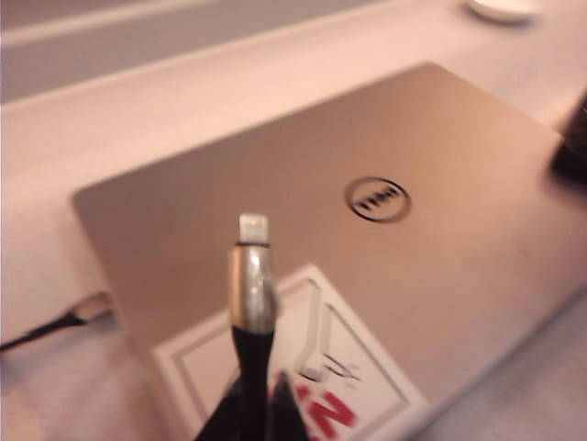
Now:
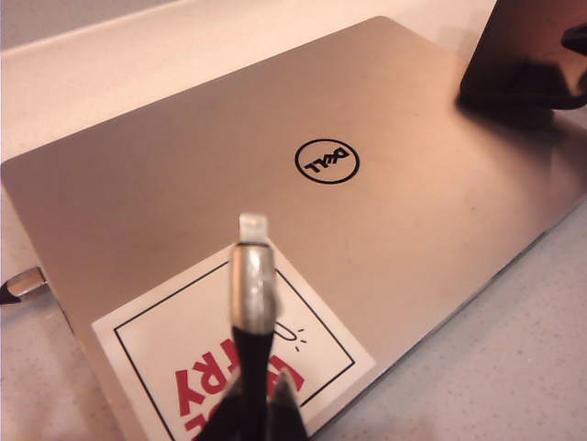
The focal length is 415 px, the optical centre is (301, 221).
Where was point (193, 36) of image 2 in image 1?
[247, 77]
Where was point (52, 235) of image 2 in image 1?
[118, 262]
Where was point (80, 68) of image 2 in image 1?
[142, 105]
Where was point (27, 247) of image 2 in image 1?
[91, 272]
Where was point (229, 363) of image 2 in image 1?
hidden
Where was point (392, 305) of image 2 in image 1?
[446, 347]
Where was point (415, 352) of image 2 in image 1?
[467, 397]
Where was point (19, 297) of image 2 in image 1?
[84, 319]
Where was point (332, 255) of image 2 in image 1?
[384, 293]
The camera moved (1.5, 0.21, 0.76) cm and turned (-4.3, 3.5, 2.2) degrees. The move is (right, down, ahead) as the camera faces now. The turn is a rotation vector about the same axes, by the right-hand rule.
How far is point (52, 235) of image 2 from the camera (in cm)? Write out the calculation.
Same point in image 1: (118, 262)
Lens distortion: small
Without the rotation = (118, 262) rotated by (4.3, -3.5, -2.2) degrees = (89, 239)
Disparity in x = 89 - 52 = 37 px
Pixels from centre = 89 - 301 = -212 px
Depth = (focal length * move right - pixels from centre * move ahead) / disparity = (415 * 1.5 - (-212) * 0.76) / 37 = (622.5 - (-161.12)) / 37 = 783.62 / 37 = 21.2 cm
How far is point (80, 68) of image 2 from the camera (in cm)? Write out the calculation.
Same point in image 1: (142, 105)
Lens distortion: small
Without the rotation = (142, 105) rotated by (4.3, -3.5, -2.2) degrees = (103, 74)
Disparity in x = 103 - 80 = 23 px
Pixels from centre = 103 - 301 = -198 px
Depth = (focal length * move right - pixels from centre * move ahead) / disparity = (415 * 1.5 - (-198) * 0.76) / 23 = (622.5 - (-150.48)) / 23 = 772.98 / 23 = 33.6 cm
